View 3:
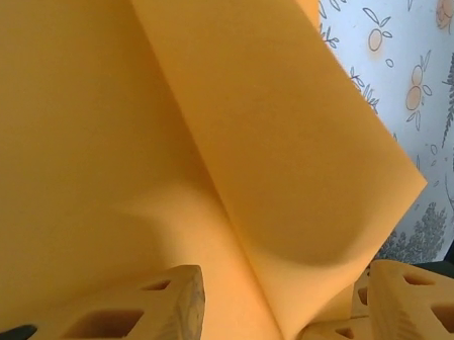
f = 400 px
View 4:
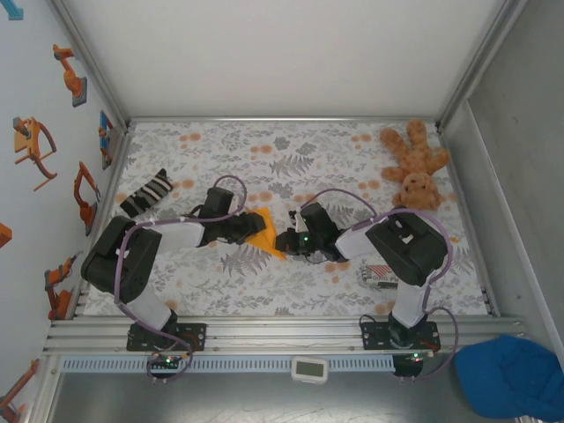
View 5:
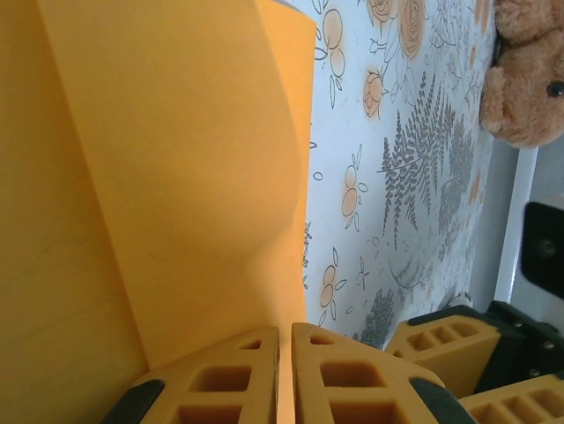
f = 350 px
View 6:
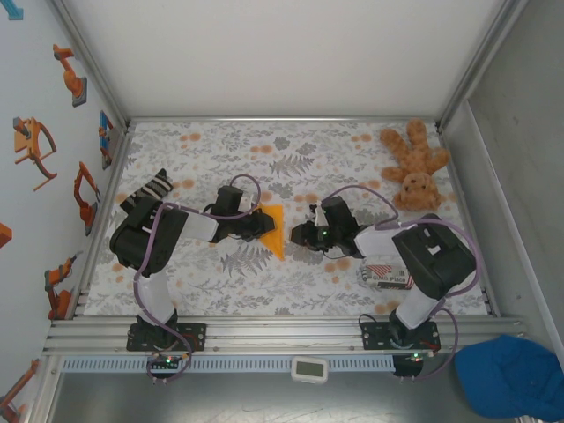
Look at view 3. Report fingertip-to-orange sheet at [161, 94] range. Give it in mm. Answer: 52 mm
